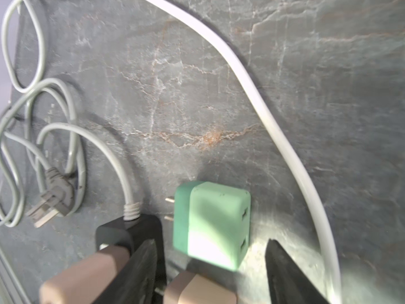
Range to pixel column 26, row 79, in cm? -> 31.8
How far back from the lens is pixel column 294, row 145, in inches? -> 4.4
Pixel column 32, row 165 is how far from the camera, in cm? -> 31.7
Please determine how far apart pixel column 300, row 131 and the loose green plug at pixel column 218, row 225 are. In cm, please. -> 7.1
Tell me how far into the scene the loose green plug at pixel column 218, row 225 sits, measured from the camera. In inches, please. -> 4.4
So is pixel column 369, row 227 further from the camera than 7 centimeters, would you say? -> yes
